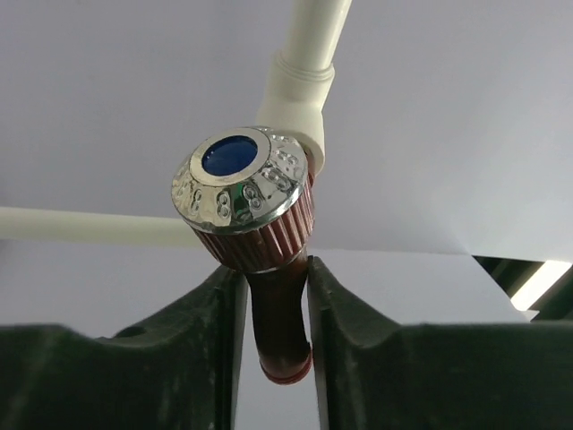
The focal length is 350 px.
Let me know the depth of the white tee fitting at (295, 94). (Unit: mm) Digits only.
174
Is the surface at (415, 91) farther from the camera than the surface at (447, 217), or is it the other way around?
surface at (447, 217)
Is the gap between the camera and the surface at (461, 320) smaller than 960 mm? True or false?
true
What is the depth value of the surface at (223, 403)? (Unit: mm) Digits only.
89
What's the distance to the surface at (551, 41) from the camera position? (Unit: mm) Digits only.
511
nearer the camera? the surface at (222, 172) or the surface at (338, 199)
surface at (222, 172)
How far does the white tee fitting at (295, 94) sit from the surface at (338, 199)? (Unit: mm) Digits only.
495
